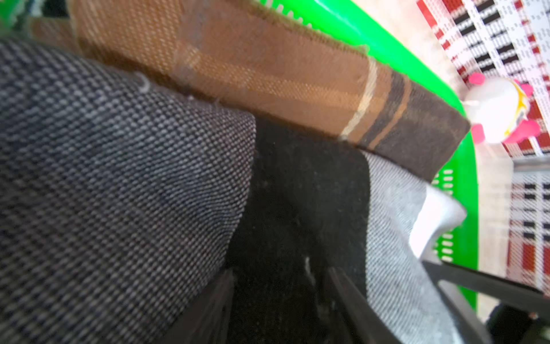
* **distance from camera to point (x=338, y=305):** 7.8 centimetres
* **point (x=263, y=50) z distance from camera:** 10.0 centimetres
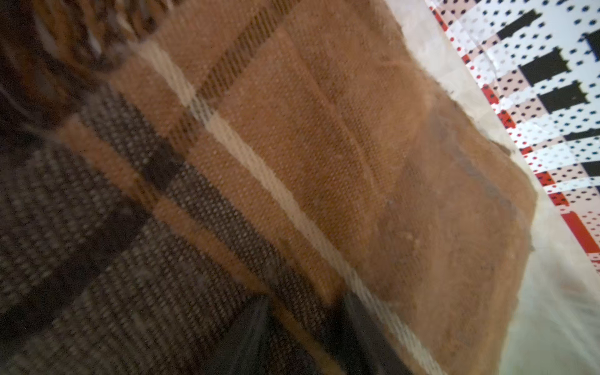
* **distance from camera to point (x=317, y=286):** 9.5 centimetres
* **point (x=177, y=261) z distance from camera:** 7.7 centimetres
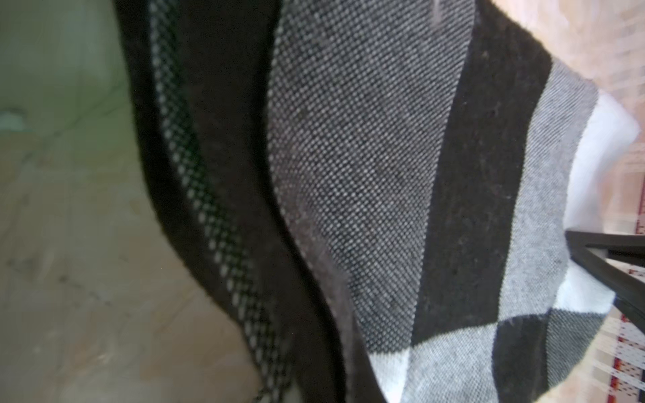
* **distance from camera to point (x=421, y=213):** 9.3 centimetres
* **point (x=507, y=66) z distance from camera:** 10.9 centimetres
